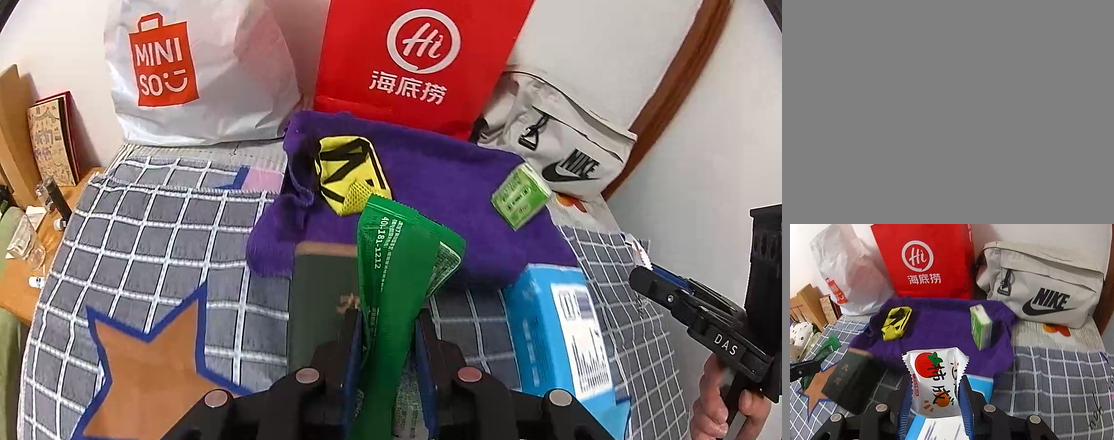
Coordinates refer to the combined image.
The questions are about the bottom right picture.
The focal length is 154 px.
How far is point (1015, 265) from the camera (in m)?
0.270
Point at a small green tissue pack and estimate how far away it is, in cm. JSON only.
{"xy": [979, 325], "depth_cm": 25.8}
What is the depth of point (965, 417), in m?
0.081
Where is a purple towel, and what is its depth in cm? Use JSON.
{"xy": [945, 324], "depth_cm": 37.2}
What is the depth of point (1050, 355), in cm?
25.6
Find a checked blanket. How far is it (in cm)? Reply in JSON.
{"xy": [1057, 382], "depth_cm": 21.5}
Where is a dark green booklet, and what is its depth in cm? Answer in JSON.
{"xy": [850, 382], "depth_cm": 23.7}
